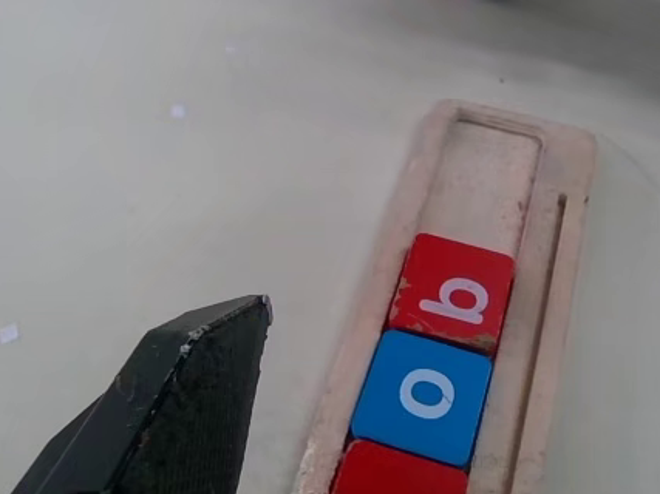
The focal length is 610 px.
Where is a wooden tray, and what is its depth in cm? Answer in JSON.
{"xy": [496, 179], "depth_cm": 20.6}
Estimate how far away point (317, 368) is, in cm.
17.0
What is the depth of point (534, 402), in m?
0.165
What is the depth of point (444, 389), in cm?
15.9
